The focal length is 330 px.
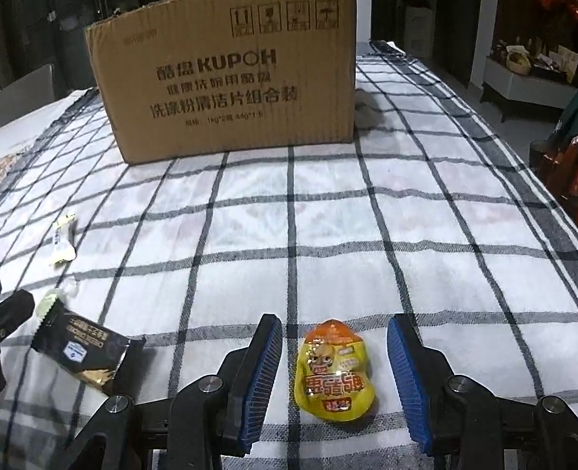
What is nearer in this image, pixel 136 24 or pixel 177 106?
pixel 136 24

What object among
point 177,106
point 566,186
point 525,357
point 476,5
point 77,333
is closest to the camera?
point 525,357

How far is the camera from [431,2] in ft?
8.313

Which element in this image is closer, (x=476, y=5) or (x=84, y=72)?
(x=84, y=72)

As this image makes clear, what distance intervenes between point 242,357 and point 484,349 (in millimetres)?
123

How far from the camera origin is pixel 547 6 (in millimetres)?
1321

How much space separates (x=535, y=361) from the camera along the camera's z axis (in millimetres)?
125

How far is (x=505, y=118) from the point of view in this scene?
1824mm

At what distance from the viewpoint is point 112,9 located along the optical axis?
106.52 inches

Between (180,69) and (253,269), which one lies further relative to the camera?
(180,69)

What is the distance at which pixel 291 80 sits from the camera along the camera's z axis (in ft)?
0.798

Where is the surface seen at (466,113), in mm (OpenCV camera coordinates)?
(204, -144, 323)

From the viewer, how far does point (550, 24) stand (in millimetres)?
1444

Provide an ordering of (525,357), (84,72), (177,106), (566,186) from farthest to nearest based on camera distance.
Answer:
(84,72) → (566,186) → (177,106) → (525,357)

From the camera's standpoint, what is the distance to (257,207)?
0.237m

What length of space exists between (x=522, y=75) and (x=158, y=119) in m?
2.254

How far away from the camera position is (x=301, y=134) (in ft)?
0.925

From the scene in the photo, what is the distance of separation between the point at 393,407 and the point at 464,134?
279 mm

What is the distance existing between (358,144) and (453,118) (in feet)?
0.445

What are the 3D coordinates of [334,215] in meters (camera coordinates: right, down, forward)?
(0.031, -0.013, 0.222)

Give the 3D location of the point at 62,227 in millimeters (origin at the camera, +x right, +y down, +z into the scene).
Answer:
(-203, -6, 239)

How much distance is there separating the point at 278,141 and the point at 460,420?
0.265m

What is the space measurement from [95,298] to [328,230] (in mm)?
166
